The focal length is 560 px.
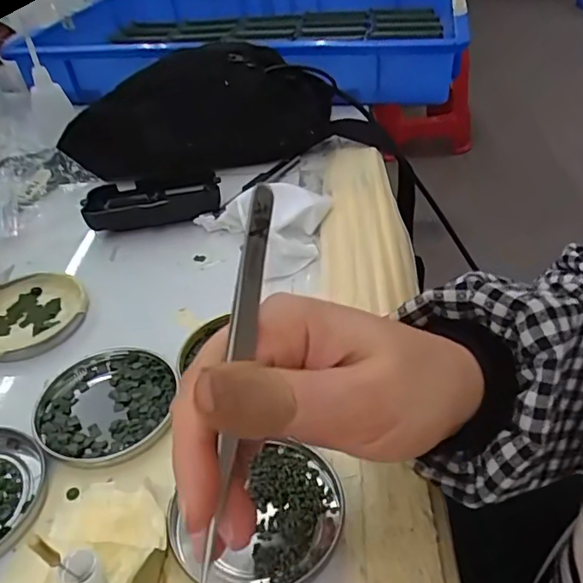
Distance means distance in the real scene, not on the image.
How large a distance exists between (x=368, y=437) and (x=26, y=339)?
10.86 inches

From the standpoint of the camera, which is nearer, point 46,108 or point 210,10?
point 46,108

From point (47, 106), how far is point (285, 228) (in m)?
0.332

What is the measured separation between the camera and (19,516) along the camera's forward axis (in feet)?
0.882

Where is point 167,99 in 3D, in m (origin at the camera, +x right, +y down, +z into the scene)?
(-0.113, -0.175, 0.509)

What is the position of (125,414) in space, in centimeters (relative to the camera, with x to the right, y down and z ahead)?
(-9.3, 6.9, 31.4)

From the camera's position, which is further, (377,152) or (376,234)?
(377,152)

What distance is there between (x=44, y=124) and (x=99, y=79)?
0.316ft

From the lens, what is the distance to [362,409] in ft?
0.583

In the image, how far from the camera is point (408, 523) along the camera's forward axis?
0.257 metres

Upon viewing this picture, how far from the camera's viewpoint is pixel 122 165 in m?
0.563

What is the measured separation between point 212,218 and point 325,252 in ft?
0.324

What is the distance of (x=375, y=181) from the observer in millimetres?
484

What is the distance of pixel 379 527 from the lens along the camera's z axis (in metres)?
0.256

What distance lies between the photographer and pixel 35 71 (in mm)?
568

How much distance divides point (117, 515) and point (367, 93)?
507mm

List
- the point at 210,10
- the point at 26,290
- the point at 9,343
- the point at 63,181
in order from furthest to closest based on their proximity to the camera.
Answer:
1. the point at 210,10
2. the point at 63,181
3. the point at 26,290
4. the point at 9,343

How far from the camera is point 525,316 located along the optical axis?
220mm

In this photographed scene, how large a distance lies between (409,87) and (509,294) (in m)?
0.444

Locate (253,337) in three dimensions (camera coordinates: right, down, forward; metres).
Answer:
(-0.013, 0.015, 0.187)

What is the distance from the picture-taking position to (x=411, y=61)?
58.6 cm

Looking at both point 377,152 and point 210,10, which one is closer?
point 377,152

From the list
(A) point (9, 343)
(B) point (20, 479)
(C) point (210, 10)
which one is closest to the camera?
(B) point (20, 479)
